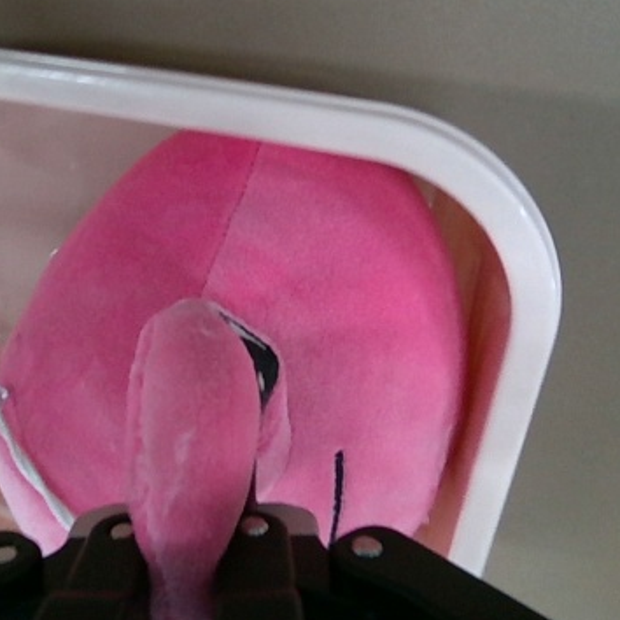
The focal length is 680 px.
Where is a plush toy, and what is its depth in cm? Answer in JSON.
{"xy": [223, 347], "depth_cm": 14.3}
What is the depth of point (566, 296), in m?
0.326
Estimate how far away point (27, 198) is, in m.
0.370
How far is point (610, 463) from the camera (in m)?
0.352
